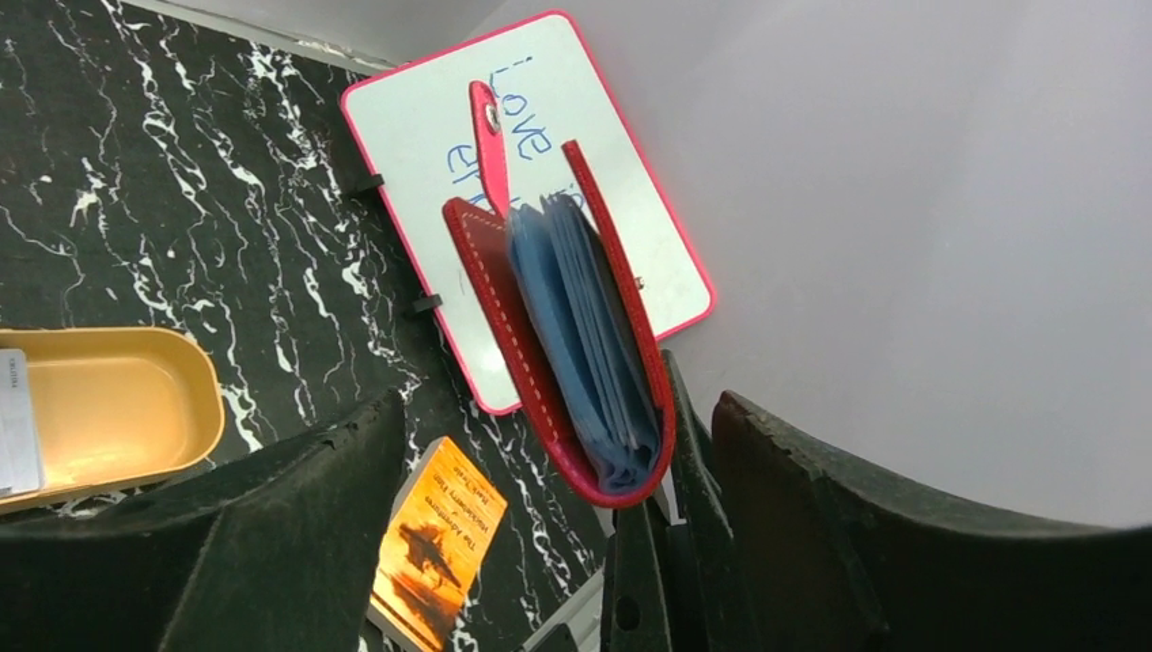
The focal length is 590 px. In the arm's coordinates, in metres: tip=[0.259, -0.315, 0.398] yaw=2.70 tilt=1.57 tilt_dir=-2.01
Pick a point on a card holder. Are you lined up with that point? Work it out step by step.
Card holder: pixel (549, 272)
Spot straight below the gripper: (50, 630)
Offset right in the picture ≈ -0.032 m (measured parallel to the ground, though from here the point appears right of the landing spot)
Offset up in the picture ≈ 0.005 m
Picture right, in the arm's axes = (cos(yaw), sin(yaw)) = (cos(2.70), sin(2.70)) = (-0.904, 0.427)
Picture up, in the arm's axes = (-sin(yaw), cos(yaw)) = (-0.427, -0.904)
Move = offset right × picture right + offset up × picture up = -0.032 × (-0.904, 0.427) + 0.005 × (-0.427, -0.904) = (0.027, -0.018) m
Target = tip + move = (0.259, -0.315) + (0.027, -0.018) = (0.286, -0.333) m
Length of the move = √(0.027² + (-0.018)²) = 0.032 m
Lined up (within 0.02 m)? 0.032 ≥ 0.02, so no
